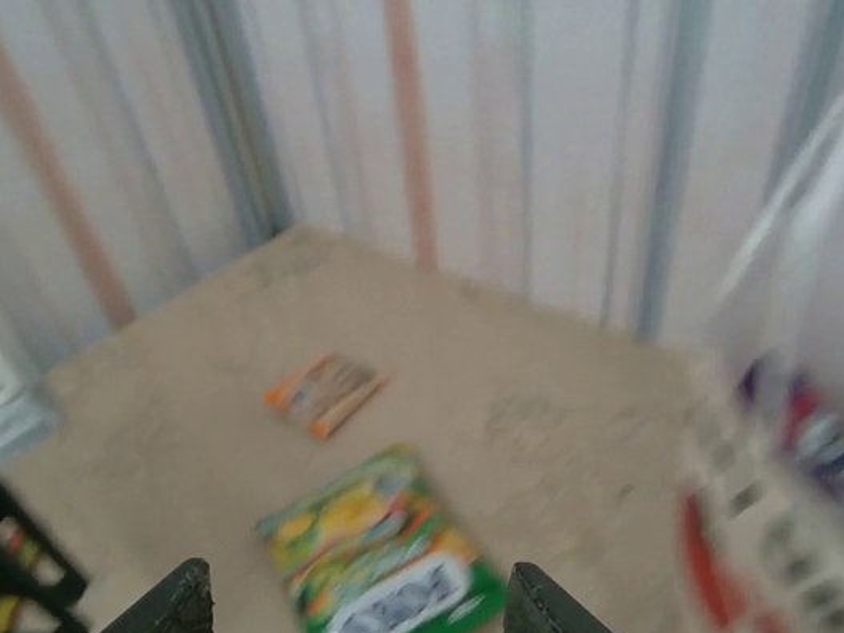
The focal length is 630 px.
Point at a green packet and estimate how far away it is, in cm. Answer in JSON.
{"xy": [385, 584], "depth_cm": 41.4}
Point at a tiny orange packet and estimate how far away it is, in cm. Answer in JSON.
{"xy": [321, 396], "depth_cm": 58.1}
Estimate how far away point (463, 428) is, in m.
0.542
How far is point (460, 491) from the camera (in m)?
0.491
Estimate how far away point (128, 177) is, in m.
0.781
